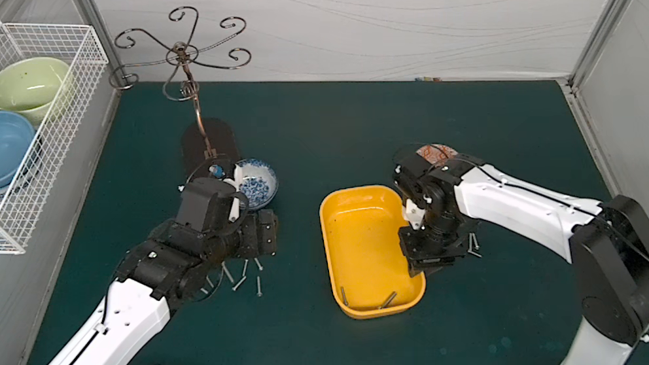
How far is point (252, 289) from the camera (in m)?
0.893
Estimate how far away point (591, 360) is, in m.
0.585
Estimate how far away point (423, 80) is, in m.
1.278
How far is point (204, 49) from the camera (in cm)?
84.1
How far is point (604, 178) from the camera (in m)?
1.072
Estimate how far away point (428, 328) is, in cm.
83.9
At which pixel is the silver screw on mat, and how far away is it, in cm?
(244, 274), 90.6 cm
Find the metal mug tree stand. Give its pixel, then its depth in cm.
(184, 55), 84.0 cm
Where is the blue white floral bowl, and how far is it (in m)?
(258, 182), 1.027 m
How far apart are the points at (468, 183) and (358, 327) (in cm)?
36.4
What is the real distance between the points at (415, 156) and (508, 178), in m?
0.183
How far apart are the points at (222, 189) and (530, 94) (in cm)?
90.4
